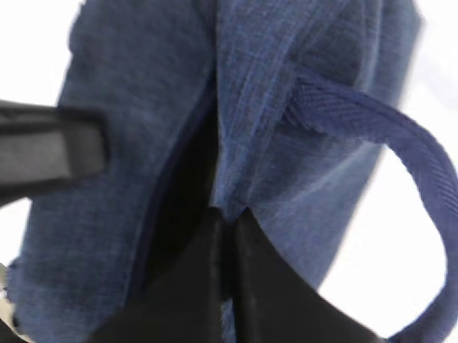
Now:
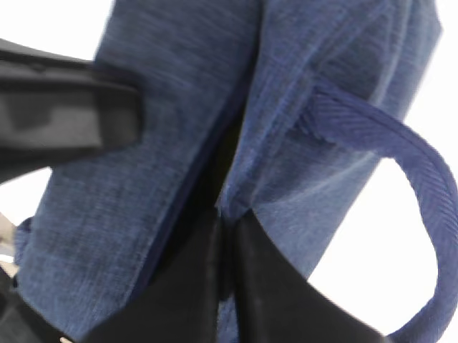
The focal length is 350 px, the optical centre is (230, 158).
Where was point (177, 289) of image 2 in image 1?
on the gripper
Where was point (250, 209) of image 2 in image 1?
moved
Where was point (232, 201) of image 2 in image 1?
moved
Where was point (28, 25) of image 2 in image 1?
[50, 75]
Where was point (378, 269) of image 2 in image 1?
[377, 301]
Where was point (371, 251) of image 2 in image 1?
[369, 284]
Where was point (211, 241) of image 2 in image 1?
on the gripper
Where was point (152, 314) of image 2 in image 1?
on the gripper
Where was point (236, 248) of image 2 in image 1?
on the gripper
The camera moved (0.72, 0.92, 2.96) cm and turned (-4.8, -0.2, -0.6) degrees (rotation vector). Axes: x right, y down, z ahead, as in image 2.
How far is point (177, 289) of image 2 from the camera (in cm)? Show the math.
Same point in image 1: it moves with the camera, so can't triangulate
Depth by eye ≈ 7.4 cm
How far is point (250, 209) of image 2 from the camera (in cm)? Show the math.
Same point in image 1: it moved, so can't triangulate
Depth by eye ≈ 11.4 cm
